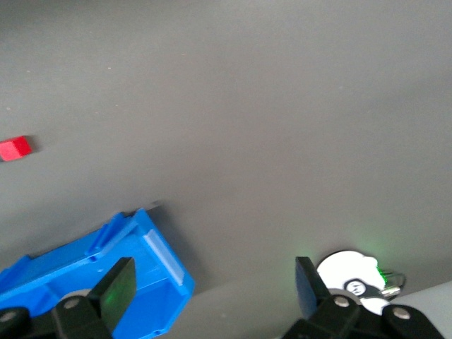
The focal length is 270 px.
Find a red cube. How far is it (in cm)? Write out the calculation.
Pixel: (15, 148)
Endpoints: (12, 138), (17, 159)
Apparent span = sqrt((17 - 12)^2 + (159 - 138)^2) = 22 px
Actual span ≈ 4.1 cm
Depth = focal length * actual span / apparent span = 270 * 4.1 / 22 = 50.3 cm
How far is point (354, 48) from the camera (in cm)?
53.0
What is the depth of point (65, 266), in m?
0.516
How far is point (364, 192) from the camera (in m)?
0.668
